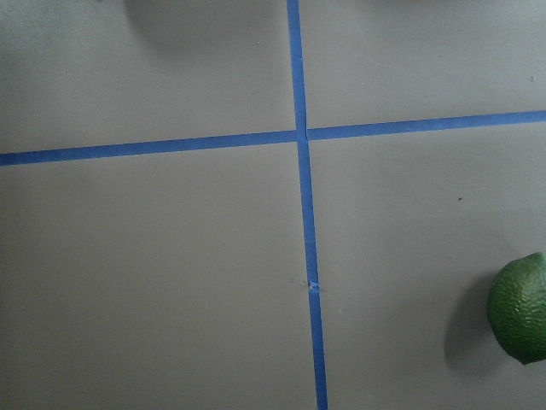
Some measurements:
How far does the spot at pixel column 231, row 34 lie from the point of view of this shot?

32.8 cm

How far does the spot at pixel column 279, row 380 lie from the point of view of this shot?

36.1 cm

How far does the spot at pixel column 415, row 68 lie from the point of view of this shot?

33.7 cm

How far does the spot at pixel column 6, row 194 lie from the point of view of this shot?

33.5 cm

How far does the spot at pixel column 528, row 270 lie from the point of view of this shot?

31.6 cm

How far does the spot at pixel column 421, row 174 lie from the point of view of this shot?

34.7 cm

